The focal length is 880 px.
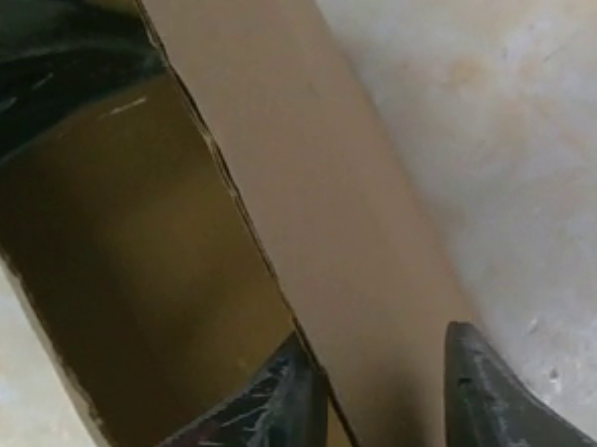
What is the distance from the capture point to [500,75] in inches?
11.16

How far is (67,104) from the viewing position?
21.0 cm

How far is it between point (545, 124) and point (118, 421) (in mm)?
169

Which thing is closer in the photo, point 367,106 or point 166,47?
point 166,47

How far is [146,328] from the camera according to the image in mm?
290

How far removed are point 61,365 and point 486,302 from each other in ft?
0.46

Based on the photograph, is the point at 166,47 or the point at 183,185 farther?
the point at 183,185

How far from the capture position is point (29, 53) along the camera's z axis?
17.1 centimetres

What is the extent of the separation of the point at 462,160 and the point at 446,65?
3.2 cm

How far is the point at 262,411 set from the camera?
0.336ft

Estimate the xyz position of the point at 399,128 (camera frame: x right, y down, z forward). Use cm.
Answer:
(3.4, -3.2, 28.9)

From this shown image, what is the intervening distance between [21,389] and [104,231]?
2.64 inches

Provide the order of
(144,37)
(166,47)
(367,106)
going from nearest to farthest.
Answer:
(166,47), (144,37), (367,106)

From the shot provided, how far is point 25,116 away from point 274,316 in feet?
0.38

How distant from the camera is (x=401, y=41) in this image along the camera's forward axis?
287 mm

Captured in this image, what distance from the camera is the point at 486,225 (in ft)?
0.94

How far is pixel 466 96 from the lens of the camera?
0.28m

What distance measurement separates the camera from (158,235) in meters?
0.29

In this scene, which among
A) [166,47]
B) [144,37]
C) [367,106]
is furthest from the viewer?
[367,106]

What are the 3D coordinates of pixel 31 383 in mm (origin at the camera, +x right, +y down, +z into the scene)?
(-90, 54, 311)

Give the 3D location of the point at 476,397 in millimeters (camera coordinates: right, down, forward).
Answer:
(22, 21, 106)

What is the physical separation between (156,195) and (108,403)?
0.07 meters
